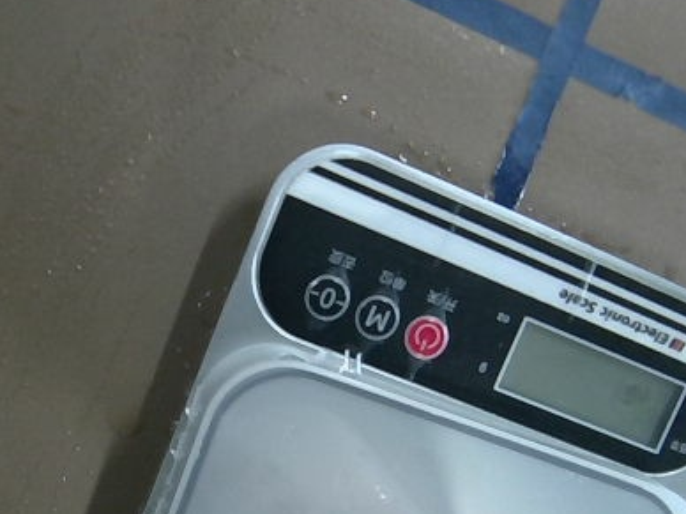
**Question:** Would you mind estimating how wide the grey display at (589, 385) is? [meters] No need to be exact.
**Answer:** Approximately 0.02 m.

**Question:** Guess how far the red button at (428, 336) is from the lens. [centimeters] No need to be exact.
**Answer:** Approximately 22 cm.

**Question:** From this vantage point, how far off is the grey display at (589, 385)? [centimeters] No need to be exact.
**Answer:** Approximately 23 cm.

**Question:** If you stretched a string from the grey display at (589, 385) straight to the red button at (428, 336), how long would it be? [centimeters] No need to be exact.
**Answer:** Approximately 5 cm.

